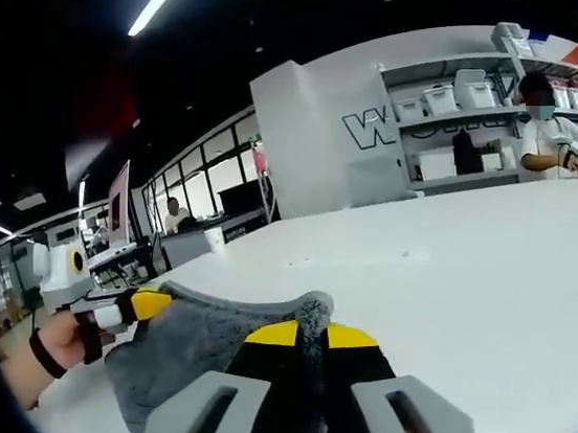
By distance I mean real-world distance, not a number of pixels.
- Please compute the straight-line distance between point 489,297 and point 301,191.
- 257 centimetres
- Depth-wise, which is further back, point 345,69 or point 470,83?
- point 345,69
- Okay, point 449,343 versus point 301,191: which one's closer to the camera?
- point 449,343
